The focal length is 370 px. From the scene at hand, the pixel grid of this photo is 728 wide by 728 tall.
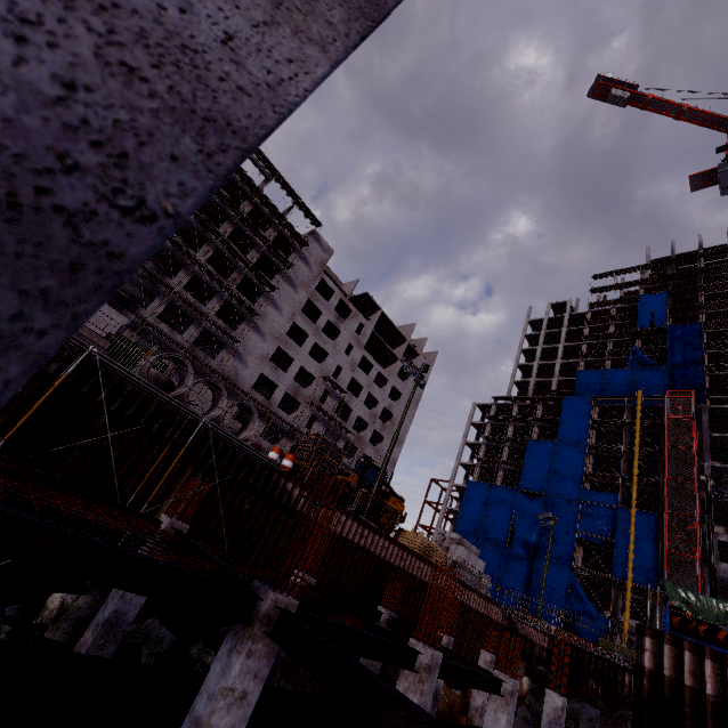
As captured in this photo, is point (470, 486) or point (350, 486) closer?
point (350, 486)

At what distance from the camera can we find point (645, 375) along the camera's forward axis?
182 ft

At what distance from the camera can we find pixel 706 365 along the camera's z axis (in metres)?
51.3

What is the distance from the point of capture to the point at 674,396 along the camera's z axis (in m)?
46.6

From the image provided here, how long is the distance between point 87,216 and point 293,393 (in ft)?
151

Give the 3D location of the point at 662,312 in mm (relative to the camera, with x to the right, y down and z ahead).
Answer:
(48789, -8493, 59886)

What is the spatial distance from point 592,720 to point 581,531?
33.6 m

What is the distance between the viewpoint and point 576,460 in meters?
50.1

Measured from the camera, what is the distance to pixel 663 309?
60012 millimetres

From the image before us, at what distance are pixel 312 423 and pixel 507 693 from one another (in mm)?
37608

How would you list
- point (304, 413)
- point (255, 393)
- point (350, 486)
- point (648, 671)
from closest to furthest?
point (648, 671)
point (350, 486)
point (255, 393)
point (304, 413)

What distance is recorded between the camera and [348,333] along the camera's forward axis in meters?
52.7

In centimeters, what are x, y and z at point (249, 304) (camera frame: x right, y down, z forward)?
(-1266, -658, 4011)

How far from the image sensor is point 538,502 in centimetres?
4972

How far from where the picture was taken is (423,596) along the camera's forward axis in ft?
77.0

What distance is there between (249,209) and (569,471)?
53.4 metres

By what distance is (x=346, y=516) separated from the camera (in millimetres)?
19216

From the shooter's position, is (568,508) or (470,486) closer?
(568,508)

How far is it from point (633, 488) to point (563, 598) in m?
15.3

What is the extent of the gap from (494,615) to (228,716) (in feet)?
103

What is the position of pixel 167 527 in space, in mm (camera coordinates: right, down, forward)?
(-5008, 4157, 9257)

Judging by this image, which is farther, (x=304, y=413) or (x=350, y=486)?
(x=304, y=413)

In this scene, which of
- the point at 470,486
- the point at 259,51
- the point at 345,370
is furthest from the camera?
the point at 470,486
